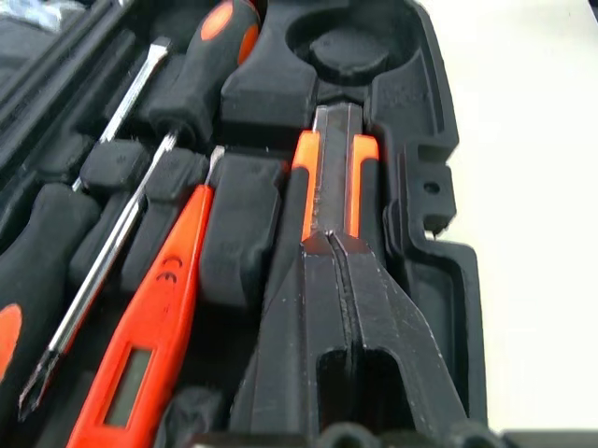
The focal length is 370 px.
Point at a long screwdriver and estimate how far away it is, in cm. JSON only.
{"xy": [129, 394], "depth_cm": 8.1}
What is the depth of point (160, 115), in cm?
13.2
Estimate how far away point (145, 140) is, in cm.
14.3
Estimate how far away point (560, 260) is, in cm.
12.4
